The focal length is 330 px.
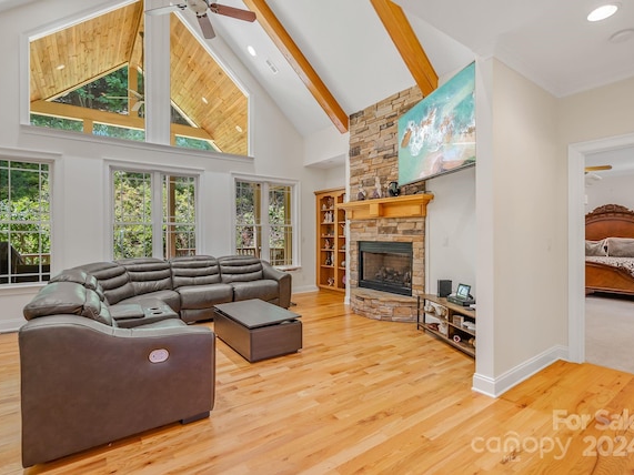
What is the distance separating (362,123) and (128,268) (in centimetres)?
435

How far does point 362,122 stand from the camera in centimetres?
567

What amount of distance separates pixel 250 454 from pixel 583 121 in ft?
13.1

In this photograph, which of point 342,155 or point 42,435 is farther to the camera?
point 342,155

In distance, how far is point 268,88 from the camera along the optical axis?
6.63 metres

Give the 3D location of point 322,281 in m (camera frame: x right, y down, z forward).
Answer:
(0.12, 1.00, 7.49)

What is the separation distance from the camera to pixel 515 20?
2238mm

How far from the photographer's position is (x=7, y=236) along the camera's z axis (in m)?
4.37

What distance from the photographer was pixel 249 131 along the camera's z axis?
656 cm

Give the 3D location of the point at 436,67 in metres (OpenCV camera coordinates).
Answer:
(1.56, -2.22, 4.31)

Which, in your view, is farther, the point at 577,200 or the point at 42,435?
the point at 577,200

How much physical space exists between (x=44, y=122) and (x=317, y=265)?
17.5 feet

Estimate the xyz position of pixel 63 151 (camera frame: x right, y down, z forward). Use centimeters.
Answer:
(-365, -124, 467)

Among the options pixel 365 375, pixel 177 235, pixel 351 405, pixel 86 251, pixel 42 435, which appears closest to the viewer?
pixel 42 435

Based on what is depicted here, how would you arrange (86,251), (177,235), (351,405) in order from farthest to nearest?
1. (177,235)
2. (86,251)
3. (351,405)

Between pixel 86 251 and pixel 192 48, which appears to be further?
pixel 192 48

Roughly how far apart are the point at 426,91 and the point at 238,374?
4.11m

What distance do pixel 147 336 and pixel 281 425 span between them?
105 cm

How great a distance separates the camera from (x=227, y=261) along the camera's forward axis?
5.57 metres

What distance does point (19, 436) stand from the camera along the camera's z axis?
2.07m

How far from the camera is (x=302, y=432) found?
211 centimetres

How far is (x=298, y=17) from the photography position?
489 centimetres

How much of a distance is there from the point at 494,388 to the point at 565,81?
9.37 ft
